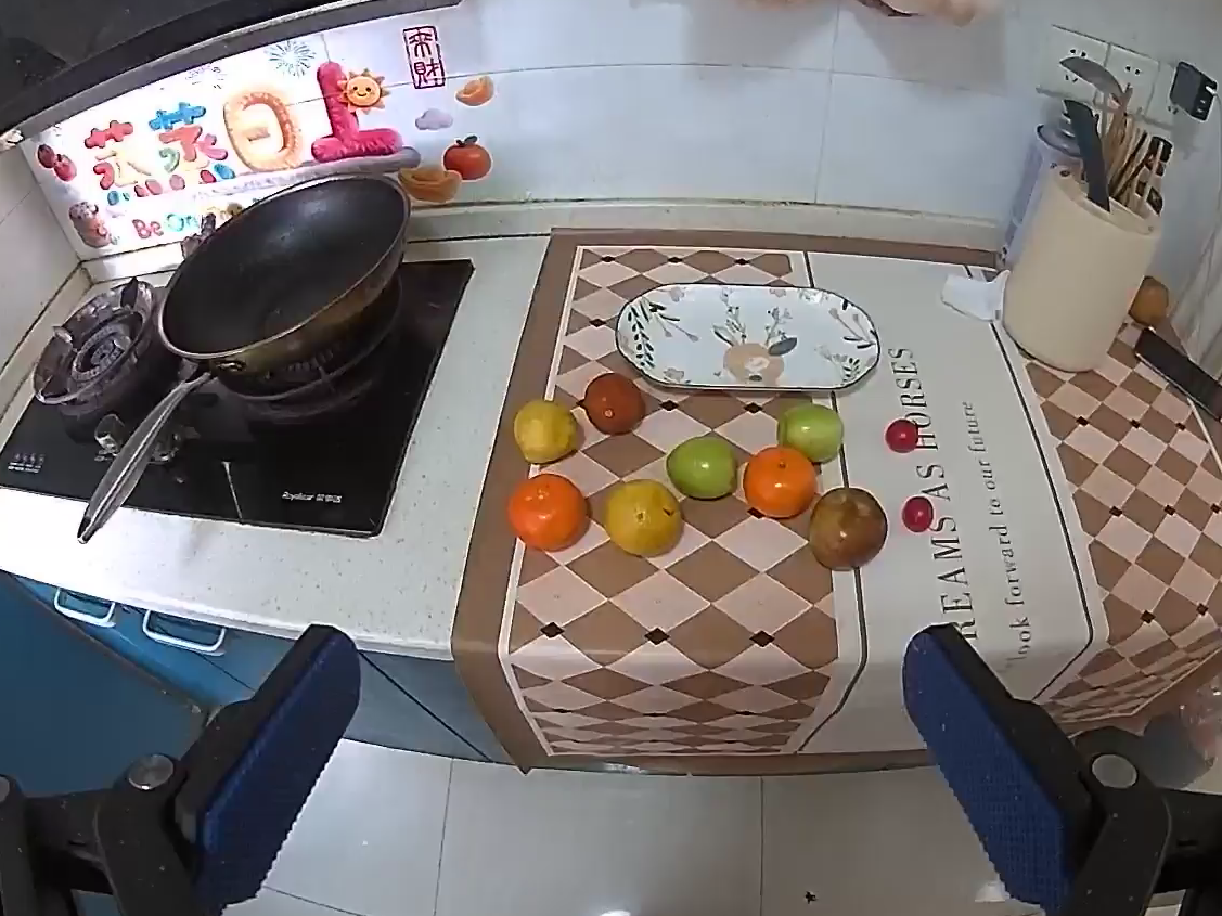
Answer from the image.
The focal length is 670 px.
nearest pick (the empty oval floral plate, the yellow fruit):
yellow fruit
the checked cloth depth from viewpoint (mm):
519
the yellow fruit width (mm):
65
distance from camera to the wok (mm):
723
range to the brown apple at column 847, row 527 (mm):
507
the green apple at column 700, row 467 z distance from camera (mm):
565
